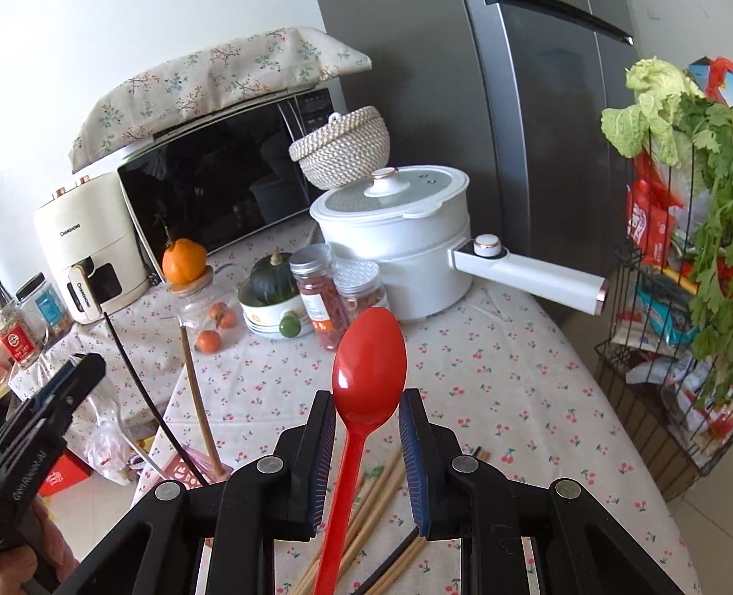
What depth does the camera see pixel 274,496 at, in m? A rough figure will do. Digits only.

0.07

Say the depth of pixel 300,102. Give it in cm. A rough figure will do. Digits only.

58

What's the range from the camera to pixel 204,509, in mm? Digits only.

65

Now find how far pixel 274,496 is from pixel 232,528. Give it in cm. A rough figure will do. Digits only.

2

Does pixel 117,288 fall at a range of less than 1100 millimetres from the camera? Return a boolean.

True

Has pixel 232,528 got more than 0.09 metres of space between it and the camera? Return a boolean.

False

